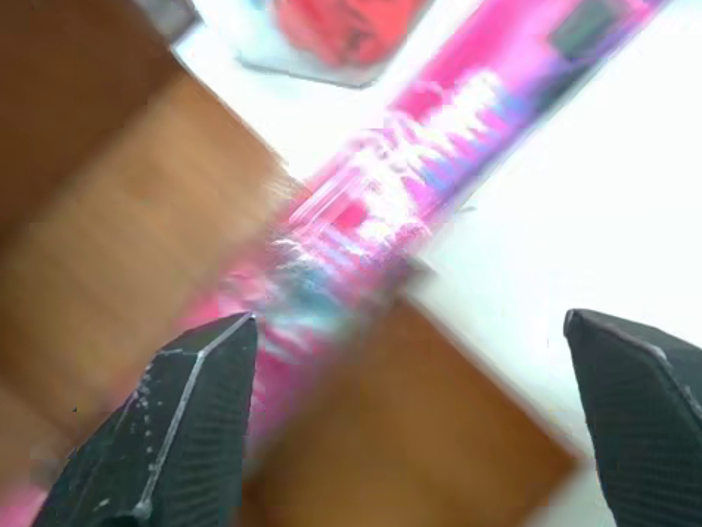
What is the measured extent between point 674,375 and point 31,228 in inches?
10.95

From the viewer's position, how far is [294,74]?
54.5cm

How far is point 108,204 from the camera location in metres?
0.273

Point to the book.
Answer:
(477, 130)

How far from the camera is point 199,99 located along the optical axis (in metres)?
0.272

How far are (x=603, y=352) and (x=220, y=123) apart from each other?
0.223 m

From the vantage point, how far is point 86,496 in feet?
0.195

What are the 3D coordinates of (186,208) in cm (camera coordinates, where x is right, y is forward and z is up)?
(-7.6, 27.3, 2.5)

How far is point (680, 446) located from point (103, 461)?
0.066 meters

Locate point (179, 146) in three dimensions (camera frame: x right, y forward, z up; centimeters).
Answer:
(-7.9, 27.3, 5.4)

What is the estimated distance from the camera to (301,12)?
1.643ft

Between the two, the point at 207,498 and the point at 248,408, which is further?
the point at 248,408

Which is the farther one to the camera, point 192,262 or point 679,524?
point 192,262

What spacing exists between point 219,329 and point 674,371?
0.209 feet

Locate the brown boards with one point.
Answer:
(37,161)

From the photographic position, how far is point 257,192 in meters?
0.274

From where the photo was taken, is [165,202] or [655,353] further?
[165,202]

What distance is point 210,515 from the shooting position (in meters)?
0.073

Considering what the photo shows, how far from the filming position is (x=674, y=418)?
0.223ft
